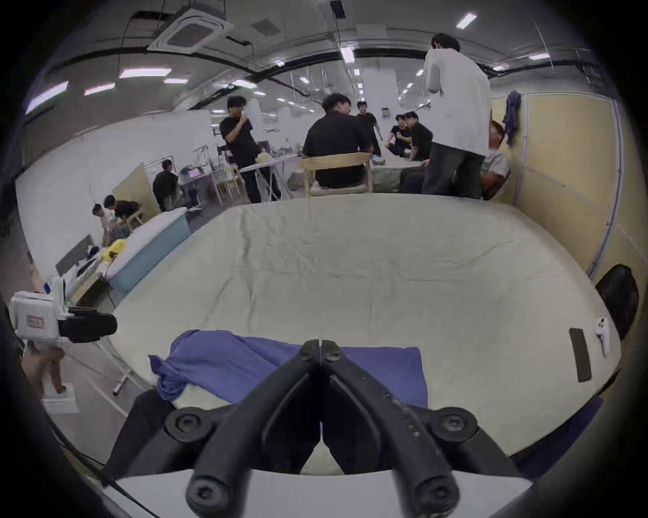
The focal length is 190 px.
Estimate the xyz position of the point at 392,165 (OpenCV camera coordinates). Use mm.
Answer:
(753, -1046, 1870)

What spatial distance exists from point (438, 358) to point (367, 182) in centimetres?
138.8

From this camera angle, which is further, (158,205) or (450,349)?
(158,205)

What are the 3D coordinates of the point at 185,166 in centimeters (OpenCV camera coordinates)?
(-351.0, -236.1, 362.1)

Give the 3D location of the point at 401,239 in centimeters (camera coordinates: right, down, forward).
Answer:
(26.1, -6.9, 61.3)

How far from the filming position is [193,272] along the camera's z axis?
61.8cm

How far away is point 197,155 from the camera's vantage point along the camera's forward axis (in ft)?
12.725

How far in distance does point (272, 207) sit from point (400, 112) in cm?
619.9

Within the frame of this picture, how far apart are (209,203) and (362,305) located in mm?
4844

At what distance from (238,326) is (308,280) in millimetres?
217

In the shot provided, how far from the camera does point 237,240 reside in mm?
774

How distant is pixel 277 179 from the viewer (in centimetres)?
200.7

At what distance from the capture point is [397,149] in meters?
3.101

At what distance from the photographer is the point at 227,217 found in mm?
1082

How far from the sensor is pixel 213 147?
14.385ft

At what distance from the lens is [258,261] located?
2.027 ft

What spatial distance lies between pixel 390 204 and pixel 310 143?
892 mm

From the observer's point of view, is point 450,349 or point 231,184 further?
point 231,184

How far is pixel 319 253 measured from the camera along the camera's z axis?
0.608 meters

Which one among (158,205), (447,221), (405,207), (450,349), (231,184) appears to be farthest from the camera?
(231,184)

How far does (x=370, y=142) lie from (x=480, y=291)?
1.363m

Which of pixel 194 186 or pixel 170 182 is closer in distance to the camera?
pixel 170 182

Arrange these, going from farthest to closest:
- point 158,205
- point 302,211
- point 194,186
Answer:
1. point 194,186
2. point 158,205
3. point 302,211
